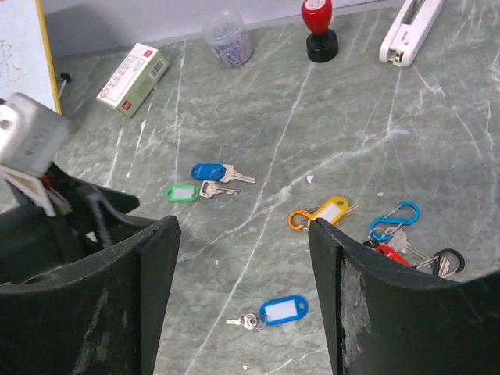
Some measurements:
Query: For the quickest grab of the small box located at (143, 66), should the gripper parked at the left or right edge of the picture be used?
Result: left
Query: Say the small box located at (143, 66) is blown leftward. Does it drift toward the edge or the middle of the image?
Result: the edge
